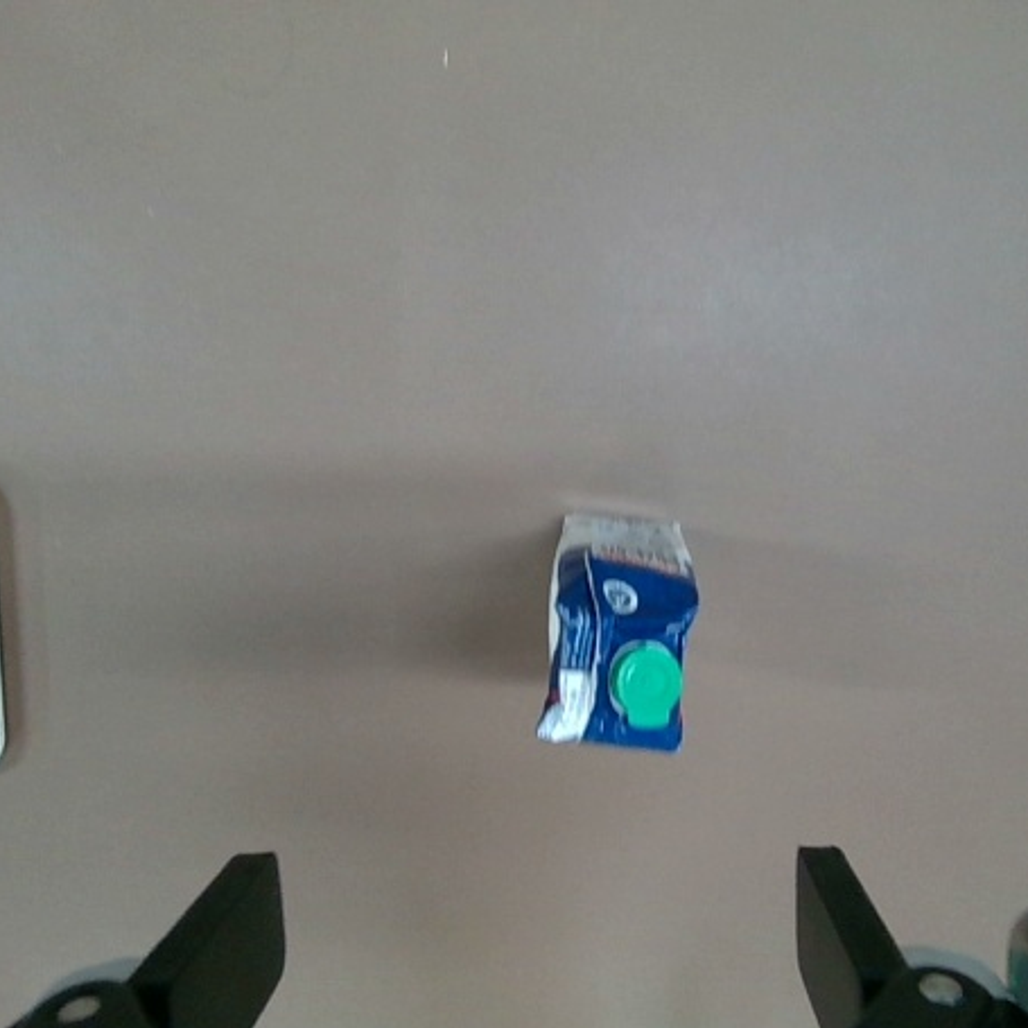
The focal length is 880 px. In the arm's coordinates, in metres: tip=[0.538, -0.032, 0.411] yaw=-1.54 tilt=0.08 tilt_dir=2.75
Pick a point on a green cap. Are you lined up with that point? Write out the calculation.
Green cap: at (645, 667)
Where the gripper would land: (586, 570)
Offset right in the image ~ 0.027 m
Offset up in the image ~ -0.037 m
Image right, in the arm's axes = (cos(yaw), sin(yaw)) = (cos(-1.54), sin(-1.54)) = (0.031, -1.000)
Image up, in the arm's axes = (-sin(yaw), cos(yaw)) = (1.000, 0.031)
Move = offset right * image right + offset up * image up = 0.027 * (0.031, -1.000) + (-0.037) * (1.000, 0.031) = (-0.036, -0.028) m
Goal = tip + move = (0.538, -0.032) + (-0.036, -0.028) = (0.502, -0.060) m
Length of the move = sqrt((-0.036)**2 + (-0.028)**2) = 0.046 m
Lined up (within 0.02 m)? 0.046 >= 0.02, so no
